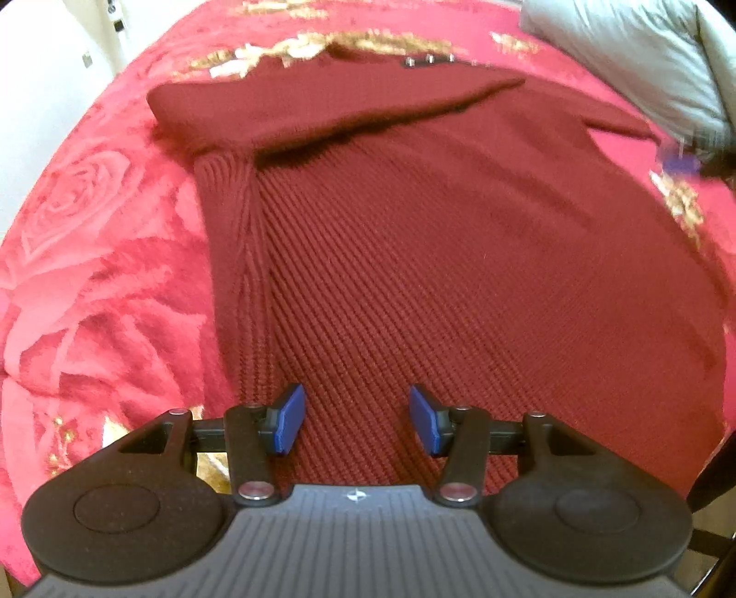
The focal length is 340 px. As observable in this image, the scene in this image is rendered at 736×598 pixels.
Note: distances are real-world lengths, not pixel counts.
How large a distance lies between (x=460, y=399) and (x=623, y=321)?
14.6 cm

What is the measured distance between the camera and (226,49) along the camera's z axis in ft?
1.43

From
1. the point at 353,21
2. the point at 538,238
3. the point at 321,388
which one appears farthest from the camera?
the point at 353,21

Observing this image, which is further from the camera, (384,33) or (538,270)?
(384,33)

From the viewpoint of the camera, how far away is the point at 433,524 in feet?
0.17

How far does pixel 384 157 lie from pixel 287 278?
130 mm

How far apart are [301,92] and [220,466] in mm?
309

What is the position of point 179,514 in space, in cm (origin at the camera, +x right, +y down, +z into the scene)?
(-3.3, 3.8, 4.8)

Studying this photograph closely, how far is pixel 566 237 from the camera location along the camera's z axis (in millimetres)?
223

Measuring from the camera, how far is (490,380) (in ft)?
0.56

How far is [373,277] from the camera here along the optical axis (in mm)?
196

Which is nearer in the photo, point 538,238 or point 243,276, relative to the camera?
point 243,276

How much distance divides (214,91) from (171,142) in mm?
65

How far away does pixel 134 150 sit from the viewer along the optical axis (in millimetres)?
266

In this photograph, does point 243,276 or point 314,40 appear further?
point 314,40

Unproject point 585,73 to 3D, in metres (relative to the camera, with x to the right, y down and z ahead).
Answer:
(0.567, -0.590, 0.564)

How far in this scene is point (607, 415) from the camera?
15.9 cm

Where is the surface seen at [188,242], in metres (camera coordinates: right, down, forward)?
(-0.115, -0.044, 0.207)

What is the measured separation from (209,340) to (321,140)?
180mm

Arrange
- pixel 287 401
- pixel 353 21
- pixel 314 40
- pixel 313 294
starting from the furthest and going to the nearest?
pixel 353 21
pixel 314 40
pixel 313 294
pixel 287 401

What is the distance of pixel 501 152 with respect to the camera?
0.863ft

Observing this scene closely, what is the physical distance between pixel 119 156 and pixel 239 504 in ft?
1.18

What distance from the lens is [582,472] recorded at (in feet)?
0.19
